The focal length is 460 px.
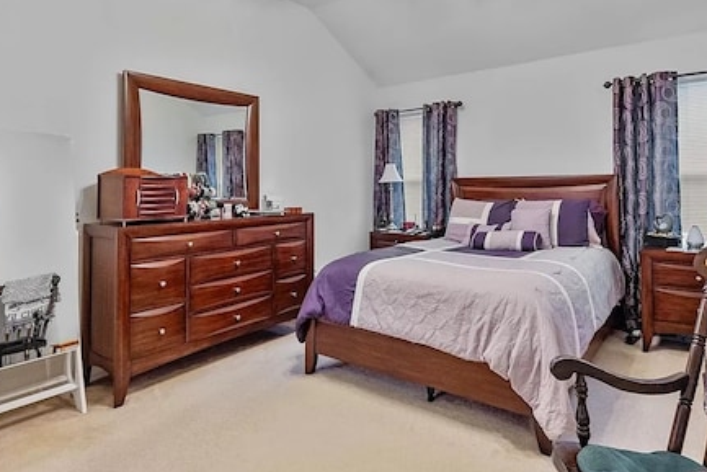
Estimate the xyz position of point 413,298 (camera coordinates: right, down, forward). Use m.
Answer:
(0.34, 0.34, 2.48)

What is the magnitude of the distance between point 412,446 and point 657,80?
3.38 m

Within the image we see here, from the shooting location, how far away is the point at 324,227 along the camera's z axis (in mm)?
4836

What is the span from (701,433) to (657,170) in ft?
7.20

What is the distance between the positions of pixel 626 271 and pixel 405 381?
222 centimetres

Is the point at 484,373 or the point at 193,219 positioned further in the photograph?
the point at 193,219

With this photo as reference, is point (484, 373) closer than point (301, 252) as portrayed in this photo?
Yes

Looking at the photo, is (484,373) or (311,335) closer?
(484,373)

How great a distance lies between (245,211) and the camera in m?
3.83

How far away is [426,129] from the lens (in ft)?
16.0

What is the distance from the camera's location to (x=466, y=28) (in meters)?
4.16

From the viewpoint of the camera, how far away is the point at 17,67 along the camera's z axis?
2.82 meters

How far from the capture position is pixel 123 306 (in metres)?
2.73

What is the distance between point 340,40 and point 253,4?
1137 mm

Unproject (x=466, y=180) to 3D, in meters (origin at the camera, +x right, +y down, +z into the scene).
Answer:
(1.19, -0.58, 4.64)

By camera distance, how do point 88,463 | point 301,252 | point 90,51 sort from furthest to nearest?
point 301,252, point 90,51, point 88,463

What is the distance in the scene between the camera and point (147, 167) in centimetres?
339

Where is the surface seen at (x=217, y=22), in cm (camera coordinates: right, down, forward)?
(-107, -173, 378)

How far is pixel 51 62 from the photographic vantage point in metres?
2.95

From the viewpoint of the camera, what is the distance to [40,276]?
2.64 m

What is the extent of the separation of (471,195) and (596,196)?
3.97ft

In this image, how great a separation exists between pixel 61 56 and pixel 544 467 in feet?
11.6

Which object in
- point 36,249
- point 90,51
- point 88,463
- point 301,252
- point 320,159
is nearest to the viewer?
point 88,463
